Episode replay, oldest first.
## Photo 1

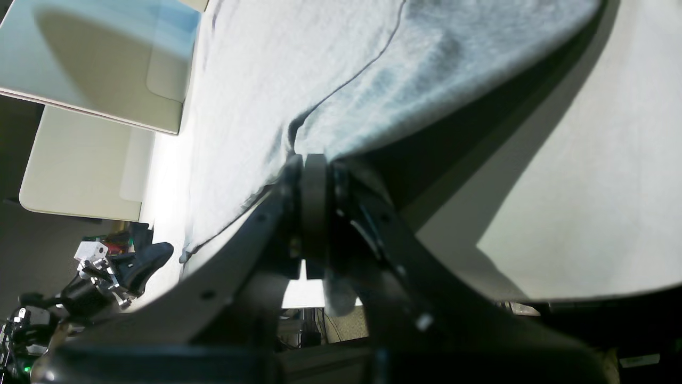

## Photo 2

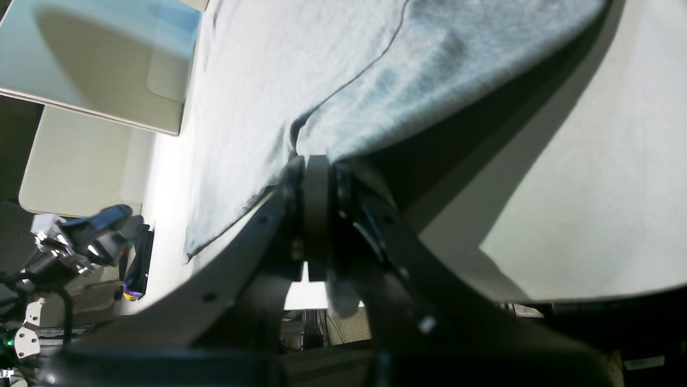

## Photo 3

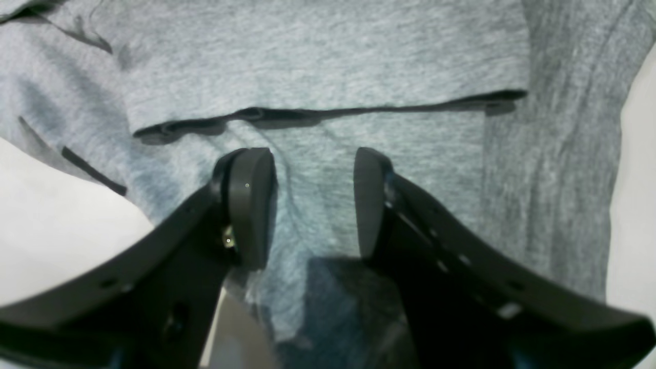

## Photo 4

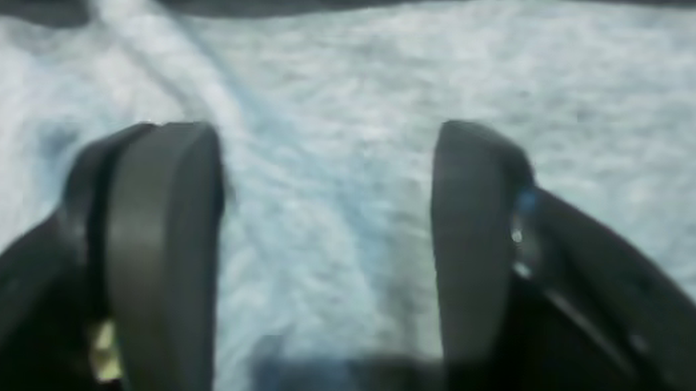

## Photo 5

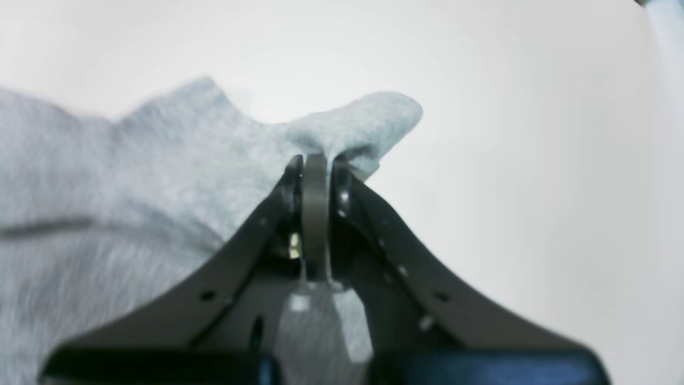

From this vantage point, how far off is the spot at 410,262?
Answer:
2.8 inches
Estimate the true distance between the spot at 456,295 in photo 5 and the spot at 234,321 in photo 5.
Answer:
1.8 inches
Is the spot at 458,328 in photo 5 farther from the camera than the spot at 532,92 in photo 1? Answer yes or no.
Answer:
no
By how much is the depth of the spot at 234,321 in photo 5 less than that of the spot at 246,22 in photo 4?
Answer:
2.6 inches
